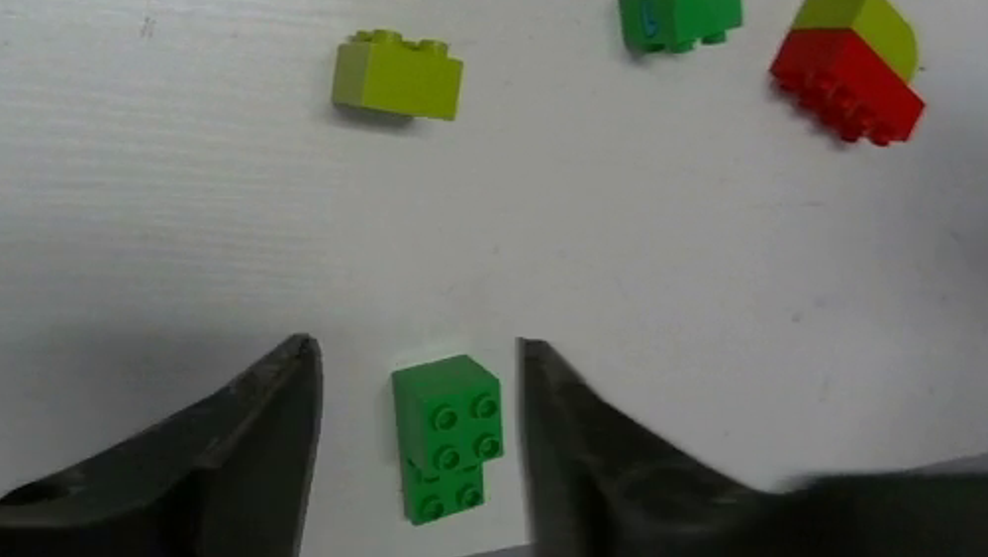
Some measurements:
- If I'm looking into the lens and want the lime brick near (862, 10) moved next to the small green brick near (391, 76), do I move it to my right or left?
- Right.
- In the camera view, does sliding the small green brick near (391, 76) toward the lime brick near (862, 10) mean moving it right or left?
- Right.
